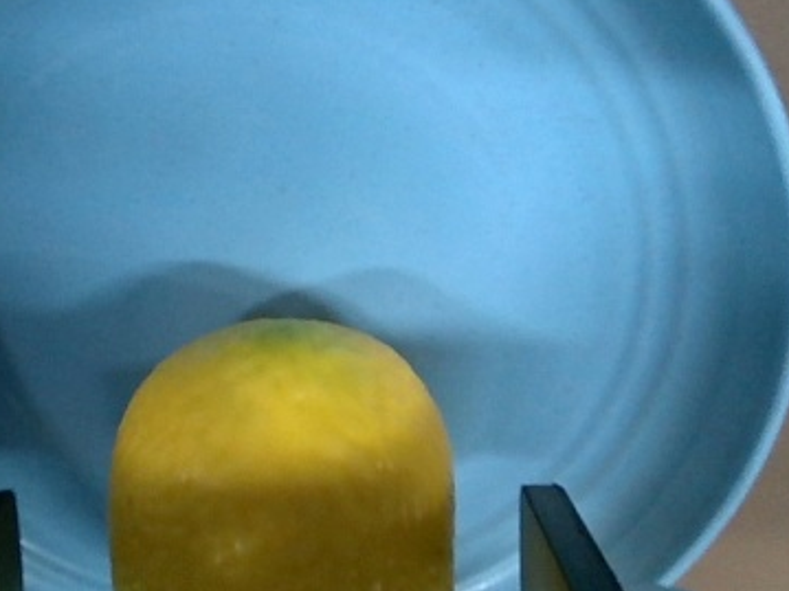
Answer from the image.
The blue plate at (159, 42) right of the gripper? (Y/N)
N
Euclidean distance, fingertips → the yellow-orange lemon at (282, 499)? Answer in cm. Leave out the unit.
4
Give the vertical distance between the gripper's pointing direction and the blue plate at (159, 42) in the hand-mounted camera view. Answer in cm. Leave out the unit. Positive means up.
9
